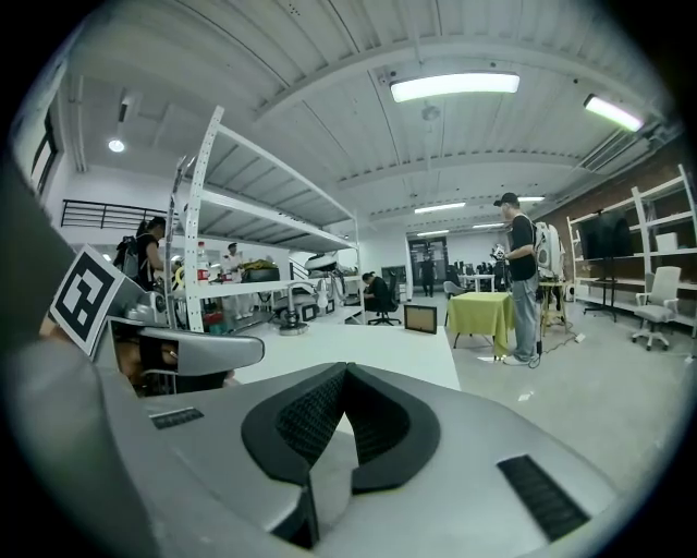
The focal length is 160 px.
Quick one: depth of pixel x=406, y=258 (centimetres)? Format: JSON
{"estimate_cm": 477.6}
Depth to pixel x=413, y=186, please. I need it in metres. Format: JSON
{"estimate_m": 3.218}
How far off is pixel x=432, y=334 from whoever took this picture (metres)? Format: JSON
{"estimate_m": 0.594}
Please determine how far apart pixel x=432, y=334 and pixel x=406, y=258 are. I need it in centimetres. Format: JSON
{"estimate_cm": 449.3}
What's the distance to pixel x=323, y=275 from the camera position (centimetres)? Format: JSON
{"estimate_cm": 145.3}
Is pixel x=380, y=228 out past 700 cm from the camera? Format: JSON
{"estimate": false}
